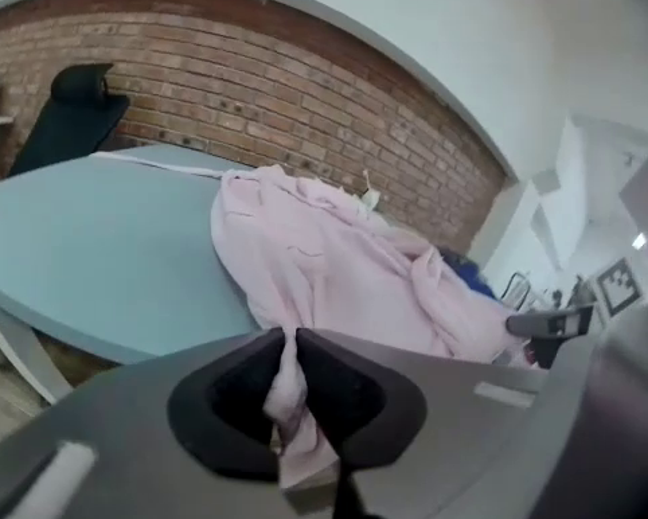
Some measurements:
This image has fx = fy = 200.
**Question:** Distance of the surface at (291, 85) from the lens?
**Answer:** 612 mm, roughly.

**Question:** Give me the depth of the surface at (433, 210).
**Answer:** The surface at (433, 210) sits about 1191 mm away.

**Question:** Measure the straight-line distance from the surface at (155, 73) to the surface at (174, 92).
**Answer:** Around 118 mm.

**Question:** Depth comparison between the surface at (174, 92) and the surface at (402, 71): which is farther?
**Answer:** The more distant is the surface at (402, 71).

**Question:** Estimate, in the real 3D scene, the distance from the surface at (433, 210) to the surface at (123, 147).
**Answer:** About 1643 mm, straight-line.

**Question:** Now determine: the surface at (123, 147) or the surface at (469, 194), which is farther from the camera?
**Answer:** The surface at (469, 194) is deeper.

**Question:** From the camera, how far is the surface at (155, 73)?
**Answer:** About 400 mm from the camera.

